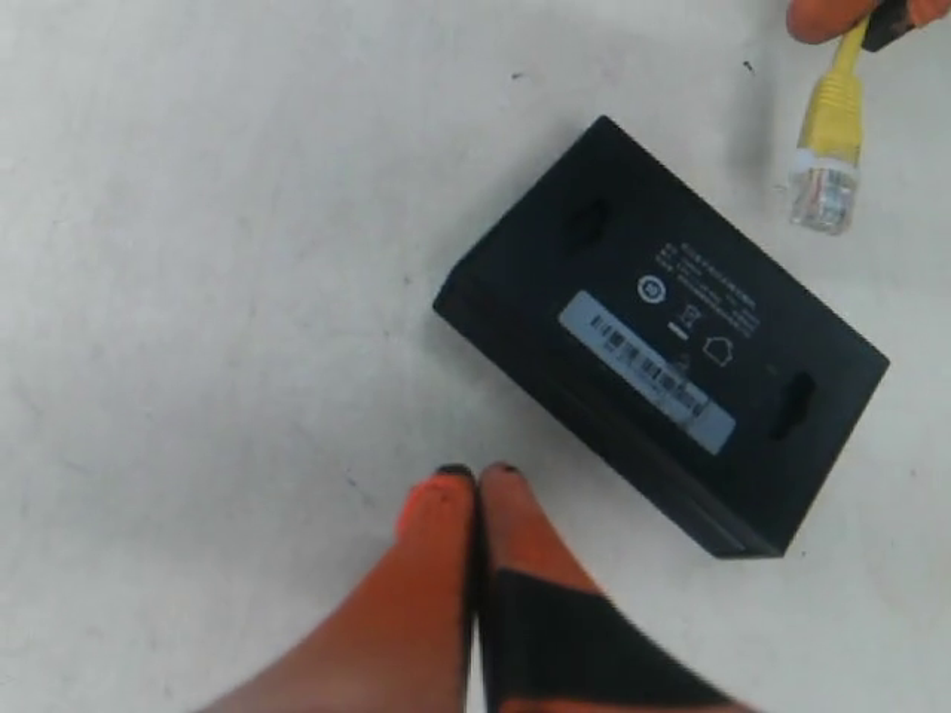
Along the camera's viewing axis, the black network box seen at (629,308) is 13.8 centimeters out.
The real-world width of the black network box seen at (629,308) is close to 5.2 centimeters.
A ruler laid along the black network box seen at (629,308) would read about 7.7 centimeters.
